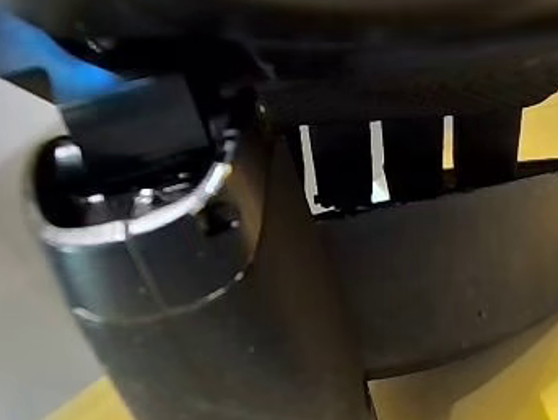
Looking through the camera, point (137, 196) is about 5.7 cm away.
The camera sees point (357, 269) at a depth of 7.3 cm.
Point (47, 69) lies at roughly 5.9 cm from the camera.
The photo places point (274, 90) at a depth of 6.4 cm.
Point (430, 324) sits 7.6 cm from the camera.
